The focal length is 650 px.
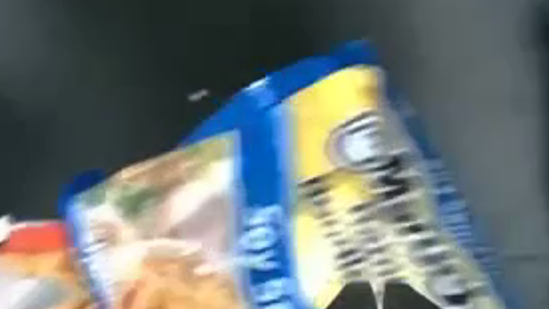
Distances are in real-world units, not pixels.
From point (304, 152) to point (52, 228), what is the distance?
0.09 m

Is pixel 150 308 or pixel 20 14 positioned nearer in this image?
pixel 150 308

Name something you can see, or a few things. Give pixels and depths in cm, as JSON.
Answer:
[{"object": "blue-and-yellow packet", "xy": [272, 272], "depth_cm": 19.5}]

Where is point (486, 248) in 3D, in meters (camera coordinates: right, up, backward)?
(0.070, -0.031, -0.209)

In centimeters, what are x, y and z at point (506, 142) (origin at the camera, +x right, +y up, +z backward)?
(7.9, 0.4, -21.6)

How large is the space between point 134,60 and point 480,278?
0.485 feet

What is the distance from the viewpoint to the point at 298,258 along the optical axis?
7.63 inches

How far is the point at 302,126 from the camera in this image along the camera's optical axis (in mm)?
201

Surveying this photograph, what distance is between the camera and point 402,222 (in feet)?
0.63

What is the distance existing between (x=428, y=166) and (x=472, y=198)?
0.03 metres

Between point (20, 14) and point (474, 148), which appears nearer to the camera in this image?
point (474, 148)

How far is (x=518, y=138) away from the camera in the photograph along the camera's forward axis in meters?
0.21

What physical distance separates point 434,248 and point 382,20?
88 mm

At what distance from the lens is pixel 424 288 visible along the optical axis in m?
0.19

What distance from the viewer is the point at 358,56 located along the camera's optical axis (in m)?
0.21

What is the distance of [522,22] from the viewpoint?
8.80 inches

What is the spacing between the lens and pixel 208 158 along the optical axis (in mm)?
205
